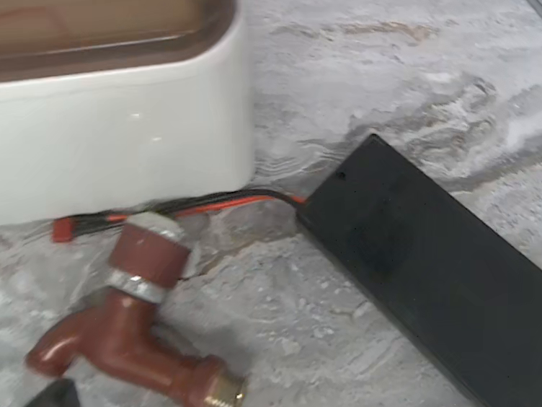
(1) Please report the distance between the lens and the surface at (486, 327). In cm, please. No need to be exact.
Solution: Approx. 24 centimetres.
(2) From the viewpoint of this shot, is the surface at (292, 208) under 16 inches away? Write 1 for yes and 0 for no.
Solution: 1
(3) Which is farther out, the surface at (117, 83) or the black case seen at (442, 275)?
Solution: The black case seen at (442, 275).
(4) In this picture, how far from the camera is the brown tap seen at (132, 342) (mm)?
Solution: Approx. 257 millimetres.
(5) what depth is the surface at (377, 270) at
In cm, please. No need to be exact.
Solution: Approx. 25 centimetres.
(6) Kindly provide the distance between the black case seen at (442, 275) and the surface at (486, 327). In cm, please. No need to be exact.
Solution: Approx. 3 centimetres.
